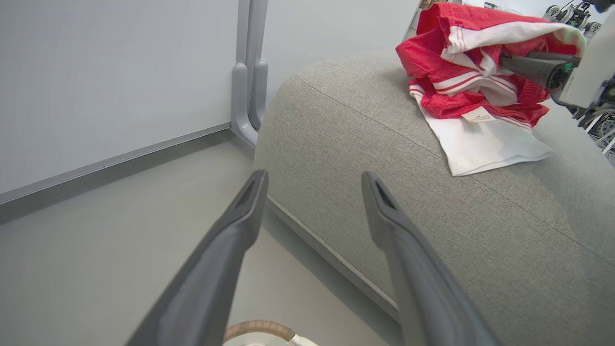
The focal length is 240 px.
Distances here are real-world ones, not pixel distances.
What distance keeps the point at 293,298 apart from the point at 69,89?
0.495m

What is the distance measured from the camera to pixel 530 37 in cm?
24.2

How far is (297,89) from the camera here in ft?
1.121

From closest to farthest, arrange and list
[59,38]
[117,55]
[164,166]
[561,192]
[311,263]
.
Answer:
[561,192] → [59,38] → [117,55] → [311,263] → [164,166]

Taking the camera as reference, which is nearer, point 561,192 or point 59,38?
point 561,192

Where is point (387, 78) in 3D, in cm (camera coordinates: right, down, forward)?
(11.6, -12.6, 34.4)

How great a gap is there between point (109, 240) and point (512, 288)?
591mm

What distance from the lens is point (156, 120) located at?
477 mm

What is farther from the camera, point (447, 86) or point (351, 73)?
point (351, 73)

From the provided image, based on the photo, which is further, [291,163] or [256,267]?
[256,267]

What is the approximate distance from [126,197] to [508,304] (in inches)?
25.12

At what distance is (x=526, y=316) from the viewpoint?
0.227 meters

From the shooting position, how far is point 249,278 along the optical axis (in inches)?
16.52

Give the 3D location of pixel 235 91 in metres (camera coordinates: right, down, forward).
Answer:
(-0.182, -0.182, 0.582)

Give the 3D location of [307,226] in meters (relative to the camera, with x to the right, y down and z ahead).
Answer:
(-0.002, 0.103, 0.389)

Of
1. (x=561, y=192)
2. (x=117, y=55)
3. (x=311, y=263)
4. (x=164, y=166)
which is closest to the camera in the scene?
(x=561, y=192)

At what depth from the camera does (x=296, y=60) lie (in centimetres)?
70.6

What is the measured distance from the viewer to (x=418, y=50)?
29.2 cm

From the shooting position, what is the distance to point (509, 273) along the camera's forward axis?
229mm

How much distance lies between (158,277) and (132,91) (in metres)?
0.329

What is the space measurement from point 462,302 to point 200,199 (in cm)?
54.2

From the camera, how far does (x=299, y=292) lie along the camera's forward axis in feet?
1.386

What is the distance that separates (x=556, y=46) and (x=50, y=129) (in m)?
0.694
